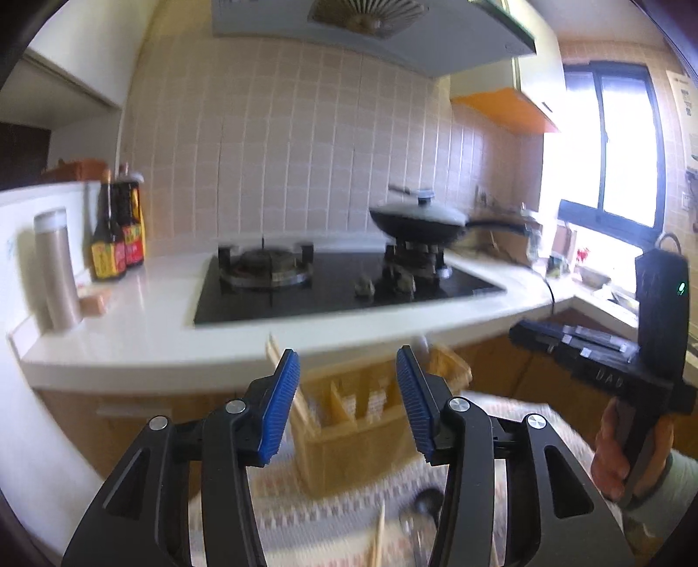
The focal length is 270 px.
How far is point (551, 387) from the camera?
2.369ft

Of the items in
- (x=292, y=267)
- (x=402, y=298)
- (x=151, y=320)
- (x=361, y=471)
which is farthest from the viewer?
(x=292, y=267)

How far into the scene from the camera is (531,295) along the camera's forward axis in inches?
24.79

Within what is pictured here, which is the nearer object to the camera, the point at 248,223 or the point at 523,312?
the point at 523,312

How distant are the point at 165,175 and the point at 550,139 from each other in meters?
1.76

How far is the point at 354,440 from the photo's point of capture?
0.666 feet

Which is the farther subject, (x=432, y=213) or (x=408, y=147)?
(x=408, y=147)

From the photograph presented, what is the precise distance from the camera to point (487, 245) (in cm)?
114.0

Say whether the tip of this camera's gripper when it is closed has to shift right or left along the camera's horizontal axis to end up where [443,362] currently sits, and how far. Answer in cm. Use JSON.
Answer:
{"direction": "right", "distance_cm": 10.9}

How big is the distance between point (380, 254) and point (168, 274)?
0.64 m

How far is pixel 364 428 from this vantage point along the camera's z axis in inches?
7.79

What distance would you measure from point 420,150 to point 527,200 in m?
0.72

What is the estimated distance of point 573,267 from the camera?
1026 millimetres

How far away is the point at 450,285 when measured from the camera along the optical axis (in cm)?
63.1

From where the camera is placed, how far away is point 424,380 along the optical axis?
9.4 cm

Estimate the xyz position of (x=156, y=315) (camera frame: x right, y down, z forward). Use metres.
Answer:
(-0.323, 0.043, 0.365)

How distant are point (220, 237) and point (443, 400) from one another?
2.785 feet

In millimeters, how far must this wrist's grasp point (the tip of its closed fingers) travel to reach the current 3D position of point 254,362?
223

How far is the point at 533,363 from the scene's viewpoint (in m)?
0.68

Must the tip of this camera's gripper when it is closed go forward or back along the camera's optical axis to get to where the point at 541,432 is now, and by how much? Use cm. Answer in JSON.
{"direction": "back", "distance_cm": 7.2}

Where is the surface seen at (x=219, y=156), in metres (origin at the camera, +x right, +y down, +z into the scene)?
(-0.398, -0.409, 0.681)

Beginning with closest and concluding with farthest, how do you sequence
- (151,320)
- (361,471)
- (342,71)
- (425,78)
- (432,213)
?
(361,471), (151,320), (432,213), (342,71), (425,78)

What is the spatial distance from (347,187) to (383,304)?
0.56 metres

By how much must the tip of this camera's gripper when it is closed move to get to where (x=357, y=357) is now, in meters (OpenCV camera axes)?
(0.012, 0.061, 0.240)

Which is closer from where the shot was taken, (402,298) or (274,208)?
(402,298)

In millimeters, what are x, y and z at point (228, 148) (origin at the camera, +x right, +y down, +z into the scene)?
(-371, -433, 684)

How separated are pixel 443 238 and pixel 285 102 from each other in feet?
2.13
